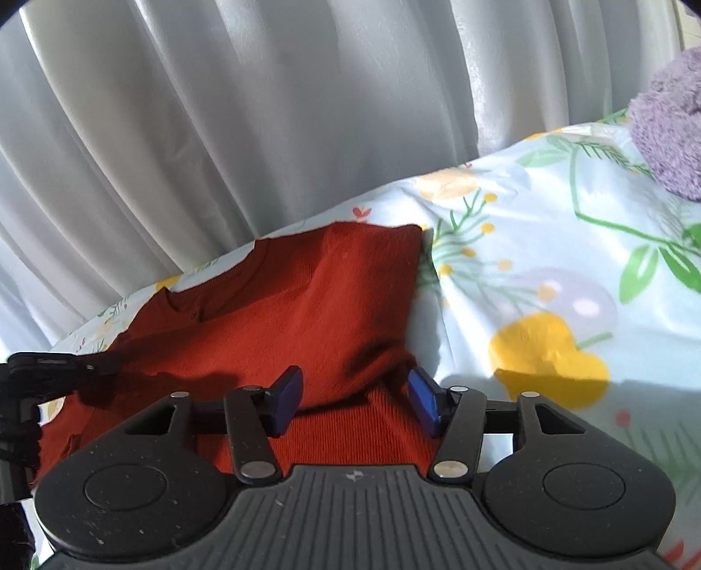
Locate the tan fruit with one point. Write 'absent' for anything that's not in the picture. absent
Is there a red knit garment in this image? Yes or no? Yes.
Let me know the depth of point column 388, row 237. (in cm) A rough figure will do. 28 centimetres.
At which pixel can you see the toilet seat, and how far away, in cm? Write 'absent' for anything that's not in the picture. absent
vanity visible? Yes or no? No.
